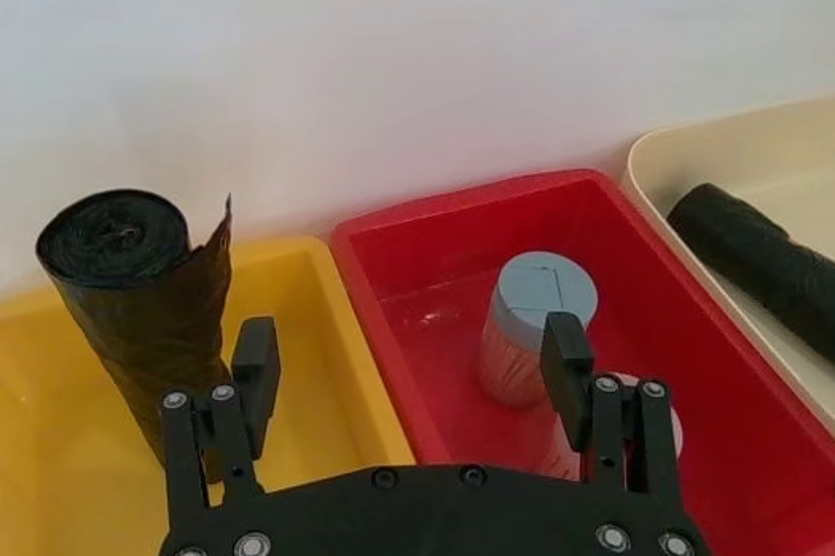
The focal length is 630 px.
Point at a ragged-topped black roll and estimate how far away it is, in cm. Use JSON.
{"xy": [142, 293], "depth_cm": 20.0}
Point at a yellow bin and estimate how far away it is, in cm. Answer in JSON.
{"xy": [54, 493], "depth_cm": 31.6}
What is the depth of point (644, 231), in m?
0.375
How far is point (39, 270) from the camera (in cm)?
31.2
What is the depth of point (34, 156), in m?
0.267
